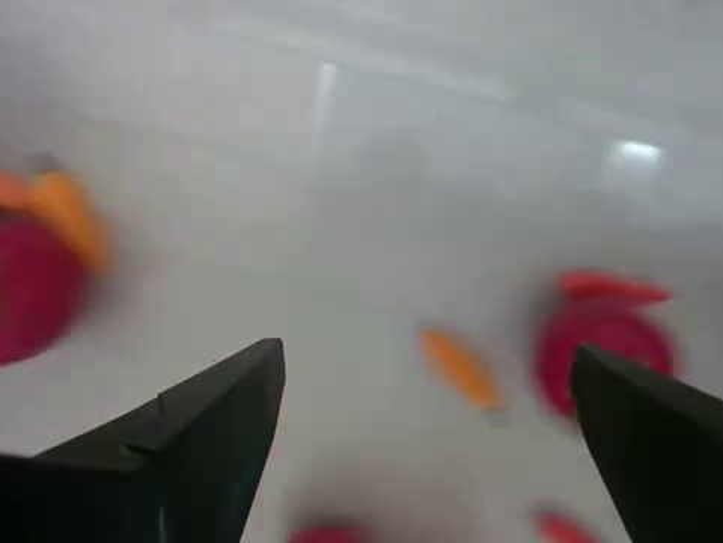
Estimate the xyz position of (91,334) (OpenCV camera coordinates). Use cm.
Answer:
(-15.0, 3.5, 27.9)

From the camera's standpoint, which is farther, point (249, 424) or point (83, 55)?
point (83, 55)

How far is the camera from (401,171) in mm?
248

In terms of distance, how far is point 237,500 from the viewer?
0.08m

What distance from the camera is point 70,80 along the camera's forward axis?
9.79 inches

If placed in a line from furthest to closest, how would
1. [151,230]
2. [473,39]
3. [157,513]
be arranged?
[151,230] → [473,39] → [157,513]

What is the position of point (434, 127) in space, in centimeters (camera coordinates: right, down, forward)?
(3.7, -7.2, 24.2)

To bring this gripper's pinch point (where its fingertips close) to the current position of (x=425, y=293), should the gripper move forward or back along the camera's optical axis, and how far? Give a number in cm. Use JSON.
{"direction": "forward", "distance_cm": 15.3}

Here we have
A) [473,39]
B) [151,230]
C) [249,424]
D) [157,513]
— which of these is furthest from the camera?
[151,230]

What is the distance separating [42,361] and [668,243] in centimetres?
35.0

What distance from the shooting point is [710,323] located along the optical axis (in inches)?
10.06

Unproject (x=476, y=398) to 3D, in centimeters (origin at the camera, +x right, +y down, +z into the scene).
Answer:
(6.3, 6.9, 26.3)

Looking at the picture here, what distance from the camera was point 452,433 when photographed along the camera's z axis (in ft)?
0.92

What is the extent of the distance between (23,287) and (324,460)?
0.582 ft

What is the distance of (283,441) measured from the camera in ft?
0.94

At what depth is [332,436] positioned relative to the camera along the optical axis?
28.4 cm

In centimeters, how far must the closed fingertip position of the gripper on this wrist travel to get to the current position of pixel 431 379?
17.1

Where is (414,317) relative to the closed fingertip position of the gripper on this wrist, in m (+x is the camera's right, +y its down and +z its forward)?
(0.013, 0.006, 0.156)

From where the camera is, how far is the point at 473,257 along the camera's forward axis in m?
0.26

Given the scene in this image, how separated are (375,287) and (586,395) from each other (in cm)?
17.0

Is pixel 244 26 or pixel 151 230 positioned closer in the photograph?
pixel 244 26

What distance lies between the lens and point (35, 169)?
0.854ft

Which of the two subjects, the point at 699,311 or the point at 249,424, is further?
the point at 699,311

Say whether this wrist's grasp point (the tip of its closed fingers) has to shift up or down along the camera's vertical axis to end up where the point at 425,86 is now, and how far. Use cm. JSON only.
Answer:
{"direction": "up", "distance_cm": 10.9}

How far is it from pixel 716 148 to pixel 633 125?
0.04 metres

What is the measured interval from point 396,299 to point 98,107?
0.18m

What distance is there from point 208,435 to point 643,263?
25.0cm
